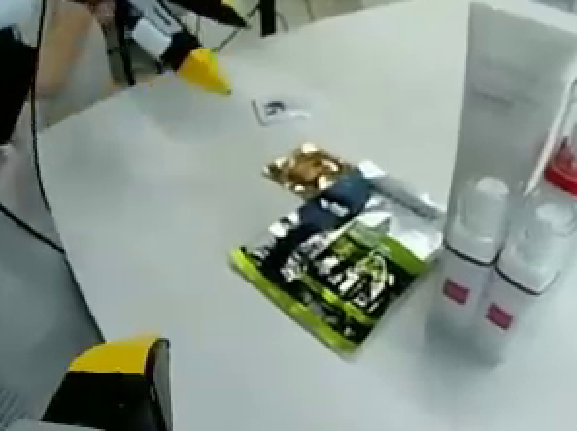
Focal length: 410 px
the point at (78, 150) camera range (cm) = 45.0
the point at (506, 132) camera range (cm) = 18.2
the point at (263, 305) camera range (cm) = 27.9
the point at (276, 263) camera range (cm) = 30.1
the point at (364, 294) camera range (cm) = 27.2
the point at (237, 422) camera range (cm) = 22.0
